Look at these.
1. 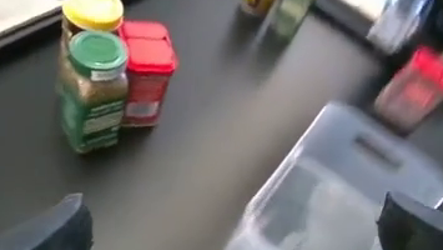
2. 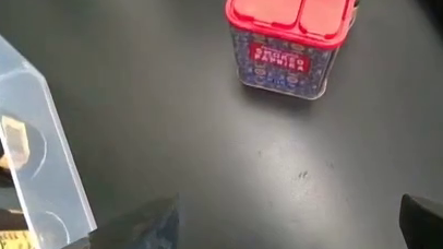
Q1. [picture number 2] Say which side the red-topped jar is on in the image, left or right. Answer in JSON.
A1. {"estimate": "right"}

